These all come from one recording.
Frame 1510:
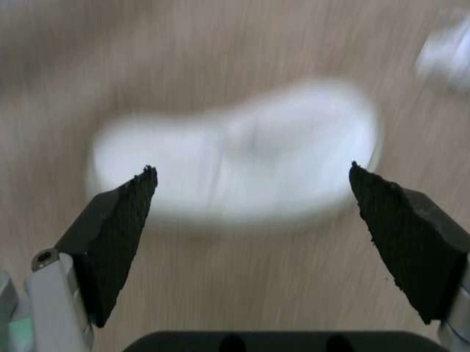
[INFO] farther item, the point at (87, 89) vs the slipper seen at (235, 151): point at (87, 89)
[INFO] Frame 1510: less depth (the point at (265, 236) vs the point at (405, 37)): point at (265, 236)
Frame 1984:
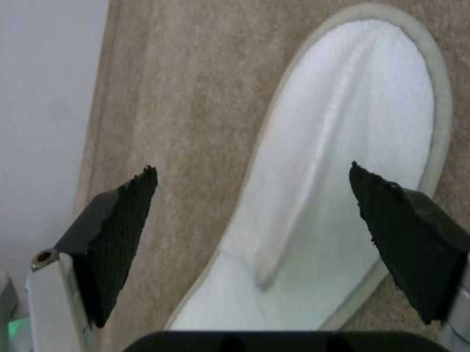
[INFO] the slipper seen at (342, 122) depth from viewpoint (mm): 142
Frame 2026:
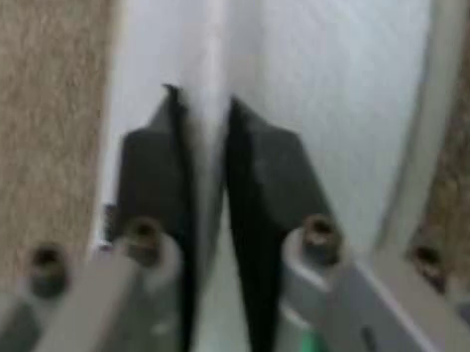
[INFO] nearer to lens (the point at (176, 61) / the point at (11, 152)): point at (176, 61)
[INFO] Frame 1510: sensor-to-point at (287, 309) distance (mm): 215
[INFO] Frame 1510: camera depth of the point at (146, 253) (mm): 244
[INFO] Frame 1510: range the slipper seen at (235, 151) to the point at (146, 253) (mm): 121
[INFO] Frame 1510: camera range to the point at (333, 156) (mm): 242
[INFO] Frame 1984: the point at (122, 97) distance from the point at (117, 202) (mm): 361
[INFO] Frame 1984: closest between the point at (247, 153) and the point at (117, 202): point at (117, 202)
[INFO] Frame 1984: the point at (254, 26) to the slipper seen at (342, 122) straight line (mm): 139
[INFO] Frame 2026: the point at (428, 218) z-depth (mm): 142
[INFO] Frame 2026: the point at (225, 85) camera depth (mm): 129
